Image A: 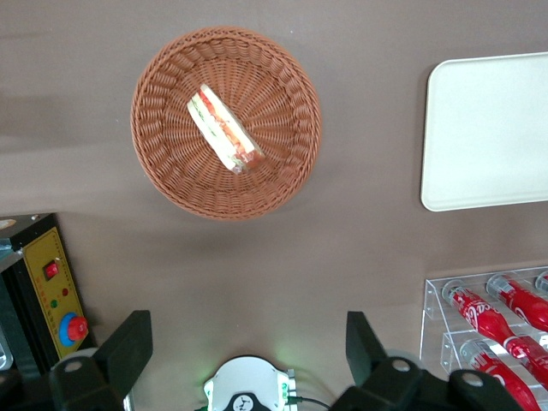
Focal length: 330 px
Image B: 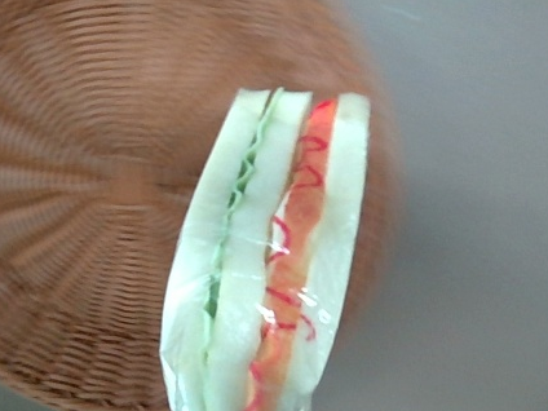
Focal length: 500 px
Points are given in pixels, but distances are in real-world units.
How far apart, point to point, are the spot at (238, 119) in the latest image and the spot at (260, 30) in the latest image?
14.5 centimeters.
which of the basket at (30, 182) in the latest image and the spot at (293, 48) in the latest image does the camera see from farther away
The basket at (30, 182) in the latest image.
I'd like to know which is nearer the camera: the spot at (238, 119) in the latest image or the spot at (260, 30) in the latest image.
The spot at (238, 119) in the latest image.
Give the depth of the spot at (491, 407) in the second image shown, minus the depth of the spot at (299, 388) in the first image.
-42.3 centimeters.
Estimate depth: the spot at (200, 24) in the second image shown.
29.5 centimeters.
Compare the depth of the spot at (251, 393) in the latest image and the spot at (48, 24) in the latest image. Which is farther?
The spot at (48, 24) in the latest image.
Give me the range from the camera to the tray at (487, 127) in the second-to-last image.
59.9 centimeters.
